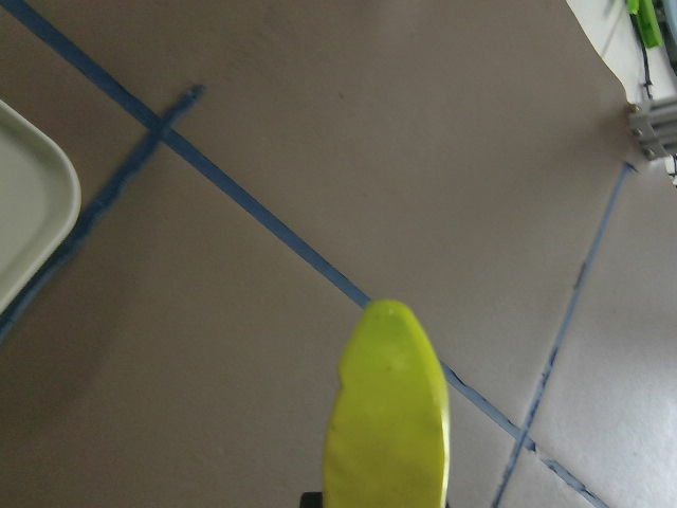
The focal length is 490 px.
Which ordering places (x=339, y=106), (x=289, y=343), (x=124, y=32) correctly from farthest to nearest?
(x=339, y=106) → (x=289, y=343) → (x=124, y=32)

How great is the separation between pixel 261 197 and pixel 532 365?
12.38 inches

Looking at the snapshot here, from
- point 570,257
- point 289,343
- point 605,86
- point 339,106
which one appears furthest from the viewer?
point 605,86

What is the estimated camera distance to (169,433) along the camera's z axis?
11.46 inches

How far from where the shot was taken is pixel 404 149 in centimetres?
39.1

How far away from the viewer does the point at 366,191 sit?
370mm

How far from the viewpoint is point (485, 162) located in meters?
0.441

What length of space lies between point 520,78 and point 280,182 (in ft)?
0.920

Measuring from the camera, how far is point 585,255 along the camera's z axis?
52.3 cm

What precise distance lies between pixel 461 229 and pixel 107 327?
0.286 m

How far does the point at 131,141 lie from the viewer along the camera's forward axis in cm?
28.2

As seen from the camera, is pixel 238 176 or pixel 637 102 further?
pixel 637 102

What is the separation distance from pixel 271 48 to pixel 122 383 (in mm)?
231

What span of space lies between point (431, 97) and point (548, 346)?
0.880 ft

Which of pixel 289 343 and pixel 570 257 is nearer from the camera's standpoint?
pixel 289 343

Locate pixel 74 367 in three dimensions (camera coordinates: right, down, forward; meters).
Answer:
(-0.142, 0.060, 0.265)

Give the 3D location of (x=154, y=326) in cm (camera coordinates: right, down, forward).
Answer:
(-10.7, 4.1, 28.7)

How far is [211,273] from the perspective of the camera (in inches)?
12.03

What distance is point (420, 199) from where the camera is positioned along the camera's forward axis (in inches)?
15.72

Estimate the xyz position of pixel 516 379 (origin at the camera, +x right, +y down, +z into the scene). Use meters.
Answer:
(0.166, 0.115, 0.460)

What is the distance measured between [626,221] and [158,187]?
520 millimetres

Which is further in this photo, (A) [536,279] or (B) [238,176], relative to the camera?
(A) [536,279]

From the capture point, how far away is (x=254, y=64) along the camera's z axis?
32.3 centimetres
